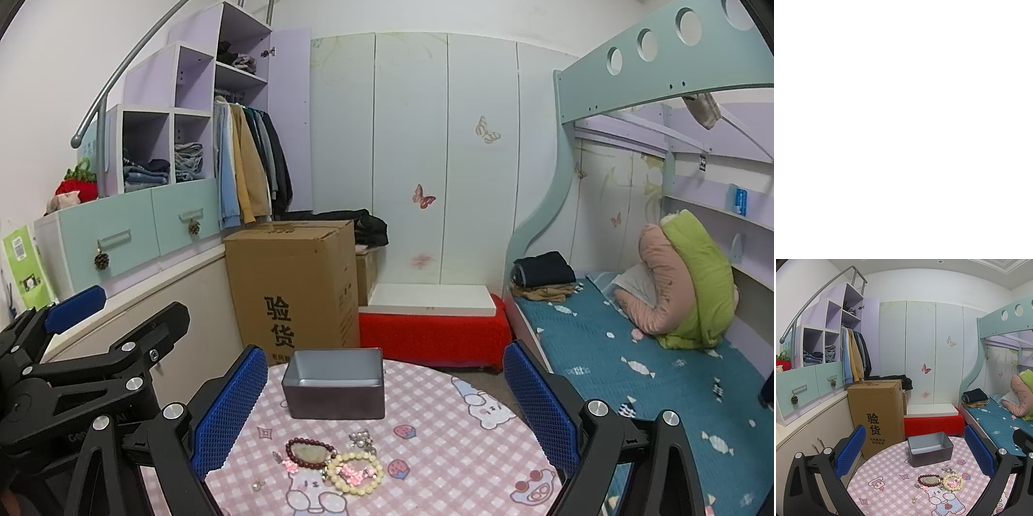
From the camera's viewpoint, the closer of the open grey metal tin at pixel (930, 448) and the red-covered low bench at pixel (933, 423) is the open grey metal tin.
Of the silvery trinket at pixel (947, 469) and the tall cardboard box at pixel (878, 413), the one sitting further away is the tall cardboard box.
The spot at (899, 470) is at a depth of 13 in.
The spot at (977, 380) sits 62 in from the camera.
